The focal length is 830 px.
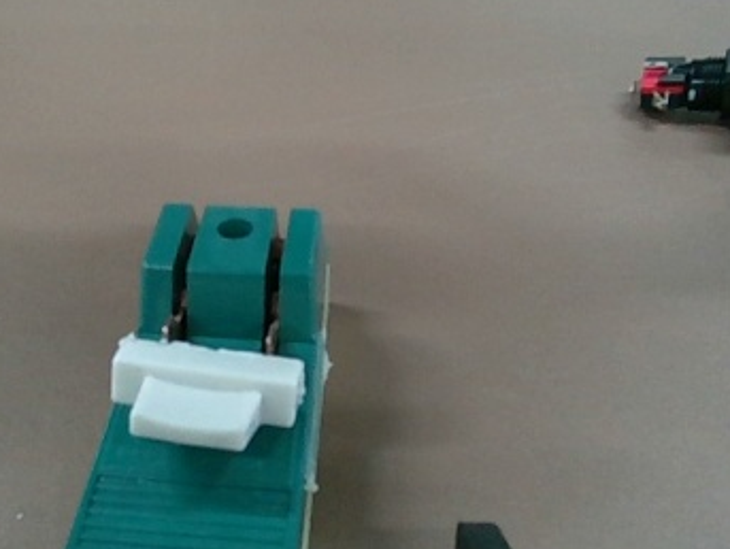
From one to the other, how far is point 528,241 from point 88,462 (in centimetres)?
15.9

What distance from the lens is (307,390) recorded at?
18.0cm

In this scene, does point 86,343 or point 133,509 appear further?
point 86,343

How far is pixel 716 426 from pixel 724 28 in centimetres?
28.9

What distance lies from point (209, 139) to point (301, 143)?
3.7 centimetres

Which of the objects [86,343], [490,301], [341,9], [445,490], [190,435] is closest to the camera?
[190,435]

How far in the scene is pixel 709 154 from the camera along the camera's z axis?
0.34m

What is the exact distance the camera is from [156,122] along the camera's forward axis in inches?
13.36

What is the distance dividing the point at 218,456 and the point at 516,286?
12.9 centimetres

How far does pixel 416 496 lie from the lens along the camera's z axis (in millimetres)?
198

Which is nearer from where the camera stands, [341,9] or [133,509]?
[133,509]

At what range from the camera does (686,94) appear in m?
0.35

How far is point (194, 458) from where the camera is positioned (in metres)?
0.16

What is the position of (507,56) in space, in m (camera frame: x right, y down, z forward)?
(0.067, -0.105, 0.404)

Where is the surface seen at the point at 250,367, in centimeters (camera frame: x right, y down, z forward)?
(-2.3, 1.8, 16.2)

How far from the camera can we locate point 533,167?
0.32 meters

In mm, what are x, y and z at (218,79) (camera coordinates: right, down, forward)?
(-68, -90, 373)

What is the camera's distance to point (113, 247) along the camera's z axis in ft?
0.89

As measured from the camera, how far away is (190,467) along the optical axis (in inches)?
6.37

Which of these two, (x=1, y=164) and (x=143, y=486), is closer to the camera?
(x=143, y=486)

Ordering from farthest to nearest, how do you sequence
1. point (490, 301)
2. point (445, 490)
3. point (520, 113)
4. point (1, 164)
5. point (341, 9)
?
point (341, 9) > point (520, 113) > point (1, 164) > point (490, 301) > point (445, 490)

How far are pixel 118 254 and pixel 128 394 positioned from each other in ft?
0.38

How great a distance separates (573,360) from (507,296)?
3.1cm
